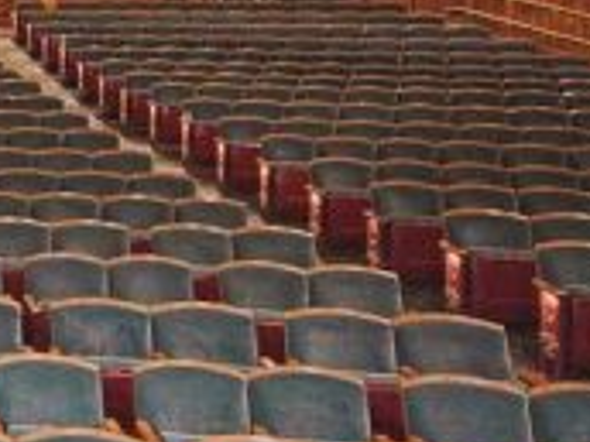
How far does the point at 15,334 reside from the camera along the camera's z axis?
6.61m

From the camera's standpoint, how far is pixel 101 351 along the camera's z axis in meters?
6.63

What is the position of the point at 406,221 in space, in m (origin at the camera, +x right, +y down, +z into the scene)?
(0.56, -0.01, 9.72)

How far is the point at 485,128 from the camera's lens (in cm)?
1215

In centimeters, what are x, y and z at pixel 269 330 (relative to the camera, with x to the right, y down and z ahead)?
(-15, 48, 728)

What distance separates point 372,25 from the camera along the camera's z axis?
18.8m

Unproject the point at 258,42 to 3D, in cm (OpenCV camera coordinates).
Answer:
(-42, -189, 1737)

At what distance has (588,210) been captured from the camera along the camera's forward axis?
1005cm

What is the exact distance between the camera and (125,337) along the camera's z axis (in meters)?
6.68

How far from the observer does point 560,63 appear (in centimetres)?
1716

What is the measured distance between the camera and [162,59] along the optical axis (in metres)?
15.0

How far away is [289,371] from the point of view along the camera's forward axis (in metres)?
6.07

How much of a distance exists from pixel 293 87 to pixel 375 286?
6027mm
